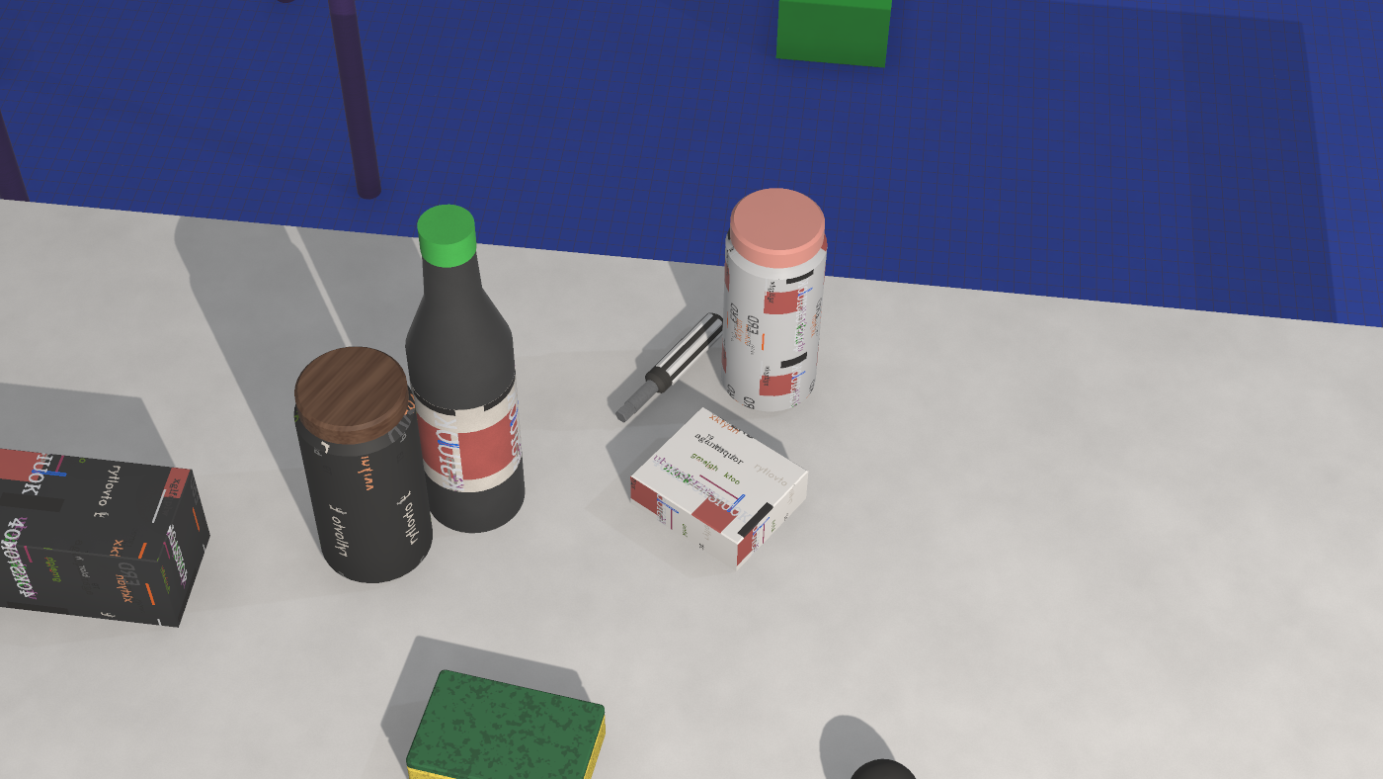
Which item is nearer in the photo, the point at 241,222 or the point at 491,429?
the point at 491,429

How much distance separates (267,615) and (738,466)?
0.29 meters

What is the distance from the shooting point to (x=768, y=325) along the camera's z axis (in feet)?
4.08

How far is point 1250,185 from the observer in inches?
95.99

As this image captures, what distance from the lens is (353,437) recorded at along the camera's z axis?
1.12 metres

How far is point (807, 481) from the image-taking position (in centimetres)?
125.4

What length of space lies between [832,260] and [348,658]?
4.106 feet

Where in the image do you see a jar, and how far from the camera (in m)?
(772, 299), 1.226 m

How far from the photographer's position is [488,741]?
1.12 m

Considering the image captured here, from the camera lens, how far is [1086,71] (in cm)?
256.6

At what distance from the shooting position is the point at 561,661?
1.19 meters

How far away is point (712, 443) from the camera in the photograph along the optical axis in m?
1.26

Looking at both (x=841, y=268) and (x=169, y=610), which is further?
(x=841, y=268)

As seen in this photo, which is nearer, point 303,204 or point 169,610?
point 169,610

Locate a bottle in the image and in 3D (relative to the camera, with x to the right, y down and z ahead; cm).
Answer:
[463,383], at (-12.5, -0.4, 114.4)

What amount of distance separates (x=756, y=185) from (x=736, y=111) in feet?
0.43

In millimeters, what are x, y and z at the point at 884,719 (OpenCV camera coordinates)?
(108, 185, 1167)

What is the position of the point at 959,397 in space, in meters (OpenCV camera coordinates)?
(0.170, 0.005, 1.322)

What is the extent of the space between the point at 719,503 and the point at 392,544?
0.19 m
